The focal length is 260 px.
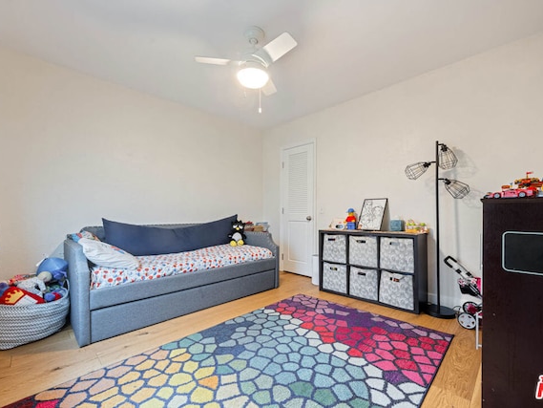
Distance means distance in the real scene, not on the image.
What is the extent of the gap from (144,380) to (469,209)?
299 cm

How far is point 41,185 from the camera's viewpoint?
2.63 m

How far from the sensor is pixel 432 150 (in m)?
2.74

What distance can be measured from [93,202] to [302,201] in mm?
2714

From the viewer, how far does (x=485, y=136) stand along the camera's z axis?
241 cm

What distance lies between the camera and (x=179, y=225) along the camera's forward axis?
139 inches

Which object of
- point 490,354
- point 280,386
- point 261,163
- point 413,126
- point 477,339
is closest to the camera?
point 490,354

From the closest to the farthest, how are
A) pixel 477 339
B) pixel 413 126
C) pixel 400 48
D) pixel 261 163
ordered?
pixel 477 339, pixel 400 48, pixel 413 126, pixel 261 163

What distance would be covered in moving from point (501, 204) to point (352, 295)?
2.03 metres

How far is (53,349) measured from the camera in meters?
1.93

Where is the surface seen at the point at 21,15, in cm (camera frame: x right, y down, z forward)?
(-190, -143, 203)

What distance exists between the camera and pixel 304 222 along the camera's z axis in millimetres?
4048

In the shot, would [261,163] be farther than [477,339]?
Yes

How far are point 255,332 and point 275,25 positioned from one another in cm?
244

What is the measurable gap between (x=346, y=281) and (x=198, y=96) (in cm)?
293

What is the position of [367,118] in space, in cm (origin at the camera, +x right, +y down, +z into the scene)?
(123, -108, 330)

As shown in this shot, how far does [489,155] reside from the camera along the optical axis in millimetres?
2393

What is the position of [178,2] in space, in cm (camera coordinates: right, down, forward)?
(-65, -141, 184)

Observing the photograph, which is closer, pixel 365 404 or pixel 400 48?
pixel 365 404

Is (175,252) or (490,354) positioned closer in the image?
(490,354)

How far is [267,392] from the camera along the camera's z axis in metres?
1.44

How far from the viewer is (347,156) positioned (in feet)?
11.6

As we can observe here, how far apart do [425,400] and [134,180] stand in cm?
341
